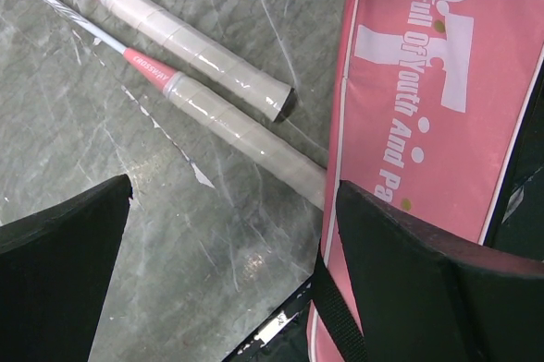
Operator: How far across, left or right, is the rackets at column 194, row 59 from the jaws (m)? Round it. Format: JSON Use signs: + is left.
Robot: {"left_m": 0.04}
Operator: Would the pink bag at column 507, row 58 remain out ahead of the end effector after it moves 0.07 m forward? Format: JSON
Robot: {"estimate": true}
Operator: Relative to the gripper, how far over to the left or right is the pink bag at column 507, row 58 (m)? Round it. Format: JSON Use signs: + is left.
Robot: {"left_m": -0.22}
